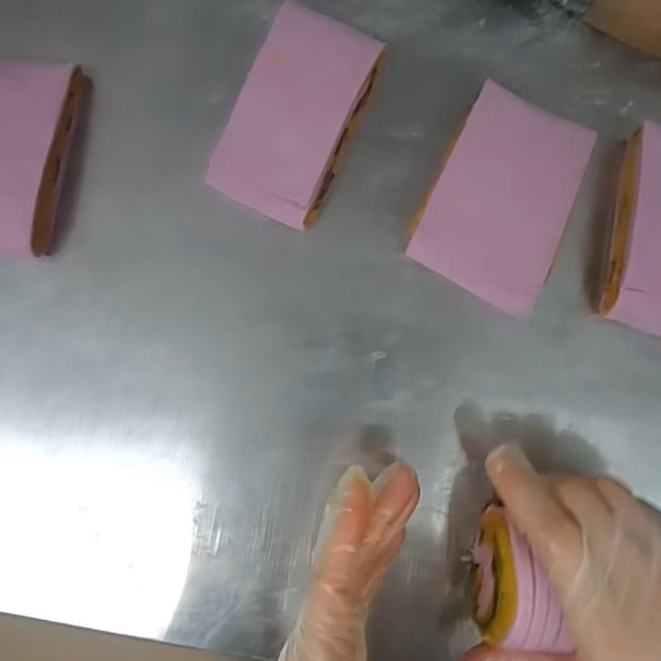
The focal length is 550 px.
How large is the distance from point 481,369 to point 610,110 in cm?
16.1

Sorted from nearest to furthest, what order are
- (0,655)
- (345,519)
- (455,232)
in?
(345,519) → (455,232) → (0,655)

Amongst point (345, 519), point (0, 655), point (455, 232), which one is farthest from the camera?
point (0, 655)

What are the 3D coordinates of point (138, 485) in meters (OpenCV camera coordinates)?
(-0.100, 0.080, 0.284)

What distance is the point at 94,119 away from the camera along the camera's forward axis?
11.71 inches

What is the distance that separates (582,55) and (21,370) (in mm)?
347

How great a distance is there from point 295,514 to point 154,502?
2.91 inches

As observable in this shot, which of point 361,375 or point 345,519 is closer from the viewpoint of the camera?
point 345,519

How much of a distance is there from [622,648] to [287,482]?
0.533 ft

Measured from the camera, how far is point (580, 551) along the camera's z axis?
223 millimetres

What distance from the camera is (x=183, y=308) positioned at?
0.931 ft

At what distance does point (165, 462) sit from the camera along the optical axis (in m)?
0.285

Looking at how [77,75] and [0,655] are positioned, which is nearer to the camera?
[77,75]

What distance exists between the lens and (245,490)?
0.950 ft

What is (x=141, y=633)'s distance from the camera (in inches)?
10.87

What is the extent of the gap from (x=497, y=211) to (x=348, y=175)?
7.9cm

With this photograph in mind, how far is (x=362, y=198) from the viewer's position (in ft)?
0.954

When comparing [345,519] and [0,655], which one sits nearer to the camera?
[345,519]

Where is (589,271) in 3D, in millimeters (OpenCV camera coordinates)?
(146, -33, 305)

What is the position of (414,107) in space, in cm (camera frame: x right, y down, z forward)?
(4.6, -12.3, 30.0)

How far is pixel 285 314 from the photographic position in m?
0.295

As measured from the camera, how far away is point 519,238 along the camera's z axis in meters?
0.271

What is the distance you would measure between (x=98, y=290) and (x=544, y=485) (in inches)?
9.32
